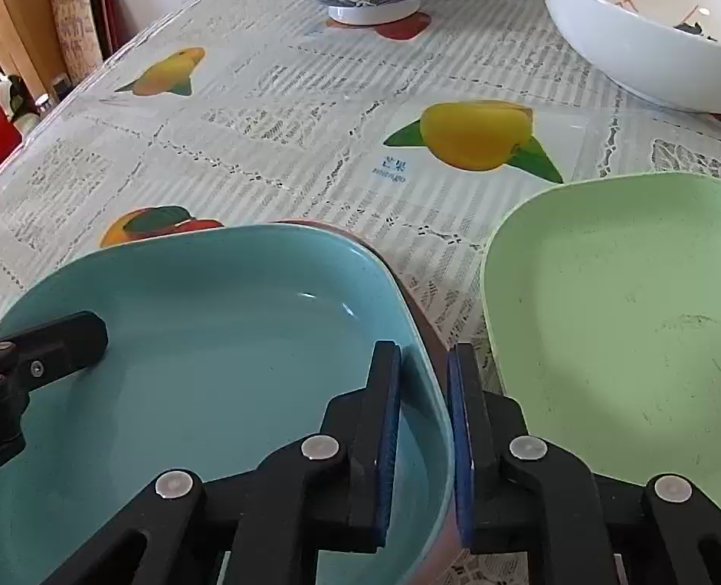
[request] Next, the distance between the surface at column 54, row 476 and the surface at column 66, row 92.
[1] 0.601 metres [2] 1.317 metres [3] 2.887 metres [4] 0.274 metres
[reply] 1
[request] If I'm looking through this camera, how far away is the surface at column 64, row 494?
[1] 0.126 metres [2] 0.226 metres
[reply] 1
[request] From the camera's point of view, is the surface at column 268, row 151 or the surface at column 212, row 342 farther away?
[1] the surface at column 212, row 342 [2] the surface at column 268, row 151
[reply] 2
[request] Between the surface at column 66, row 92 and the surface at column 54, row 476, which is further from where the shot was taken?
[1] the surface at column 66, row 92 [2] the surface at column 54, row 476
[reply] 1
